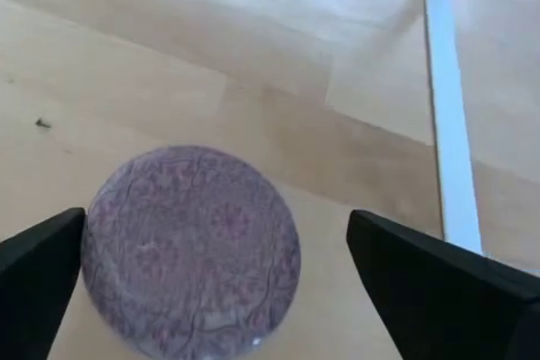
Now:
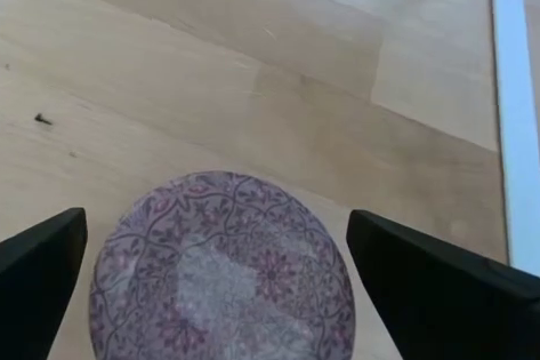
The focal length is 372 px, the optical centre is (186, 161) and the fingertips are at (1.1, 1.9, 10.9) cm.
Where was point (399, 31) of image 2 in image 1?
[349, 52]
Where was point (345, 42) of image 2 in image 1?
[301, 61]
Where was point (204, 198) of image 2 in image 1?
[175, 163]
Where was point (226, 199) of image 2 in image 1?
[192, 164]
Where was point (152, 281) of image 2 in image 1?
[131, 225]
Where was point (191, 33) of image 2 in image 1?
[169, 54]
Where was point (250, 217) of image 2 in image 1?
[212, 178]
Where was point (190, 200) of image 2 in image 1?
[163, 165]
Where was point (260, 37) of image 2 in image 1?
[229, 57]
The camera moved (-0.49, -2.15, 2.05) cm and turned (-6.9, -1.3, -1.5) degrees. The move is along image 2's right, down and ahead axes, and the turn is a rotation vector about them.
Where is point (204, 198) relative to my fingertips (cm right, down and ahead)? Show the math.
In image 1: (175, 163)
Lens distortion: small
Corrected for the turn = (175, 163) rotated by (6.9, 1.3, 1.5) degrees = (184, 118)
Parallax in y = 118 - 198 = -80 px
Pixels from centre = 118 - 161 = -43 px
Depth = (focal length × move down - pixels from centre × move ahead) / parallax = (372 × (-2.15) - (-43) × 2.05) / (-80) = (-799.8 - (-88.15)) / (-80) = -711.65 / (-80) = 8.9 cm
Right of the camera = (x - centre x) × depth / focal length = (204 - 186) × 8.9 / 372 = 0.4 cm
Down from the camera = (y - centre y) × depth / focal length = (198 - 161) × 8.9 / 372 = 0.9 cm
From the fingertips = (right, down, depth) - fingertips = (0.4, 0.9, 8.9) - (1.1, 1.9, 10.9) = (-0.7, -1.0, -2.0) cm
Would closing now pinch that exact spot? maybe
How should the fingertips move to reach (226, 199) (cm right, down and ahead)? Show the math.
In image 1: (192, 164)
Lens distortion: small
Corrected for the turn = (192, 164) rotated by (6.9, 1.3, 1.5) degrees = (201, 119)
Parallax in y = 119 - 199 = -80 px
Pixels from centre = 119 - 161 = -42 px
Depth = (focal length × move down - pixels from centre × move ahead) / parallax = (372 × (-2.15) - (-42) × 2.05) / (-80) = (-799.8 - (-86.1)) / (-80) = -713.7 / (-80) = 8.9 cm
Right of the camera = (x - centre x) × depth / focal length = (226 - 186) × 8.9 / 372 = 1.0 cm
Down from the camera = (y - centre y) × depth / focal length = (199 - 161) × 8.9 / 372 = 0.9 cm
From the fingertips = (right, down, depth) - fingertips = (1.0, 0.9, 8.9) - (1.1, 1.9, 10.9) = (-0.1, -1.0, -2.0) cm
Would closing now pinch that exact spot? maybe
